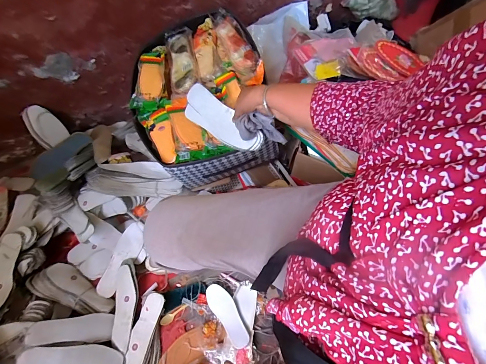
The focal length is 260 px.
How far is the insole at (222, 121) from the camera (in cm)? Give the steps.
Edges: (187, 93), (257, 150)
Actual size ≈ 21.0 cm
Apparent size = √((257 − 187)² + (150 − 93)²) = 90 px
Distance = focal length × actual size / apparent size = 260 × 21.0 / 90 = 60.7 cm
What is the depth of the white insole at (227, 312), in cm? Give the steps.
Edges: (210, 285), (247, 345)
Actual size ≈ 19.5 cm
Apparent size = √((247 − 210)² + (345 − 285)²) = 70 px
Distance = focal length × actual size / apparent size = 260 × 19.5 / 70 = 72.4 cm
